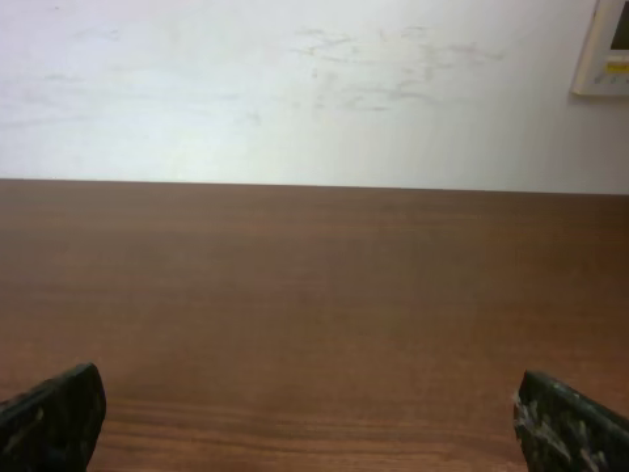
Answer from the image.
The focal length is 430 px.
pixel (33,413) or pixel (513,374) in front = Pixel (33,413)
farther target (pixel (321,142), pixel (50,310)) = Pixel (321,142)
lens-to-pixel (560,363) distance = 33.1 centimeters
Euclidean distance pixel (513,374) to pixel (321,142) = 39.0 centimeters
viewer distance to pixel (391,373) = 32.1 centimeters
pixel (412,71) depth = 54.9 centimeters
